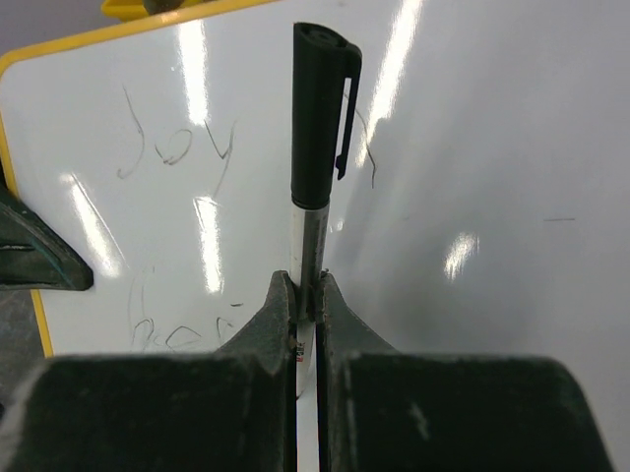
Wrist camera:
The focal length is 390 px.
Which of these is closer to the viewer: the marker at (320,128) or the board at (491,118)? Answer in a sentence. -> In the comparison between the marker at (320,128) and the board at (491,118), the closer to the camera is the marker.
What distance separates point (146,268) from the camera (cm)? Answer in a sentence. -> The range from the camera to point (146,268) is 22.0 cm.
Give me the difference in range between point (267,221) and point (563,296), the first being farther. Give it in cm. Answer in a sentence. -> Behind point (563,296), at a greater camera distance, sits point (267,221), by 4.0 cm.
Give the 3D distance separating the marker at (320,128) and point (89,71). Give it in cm. Answer in a sentence. -> The straight-line distance between the marker at (320,128) and point (89,71) is 17.2 cm.
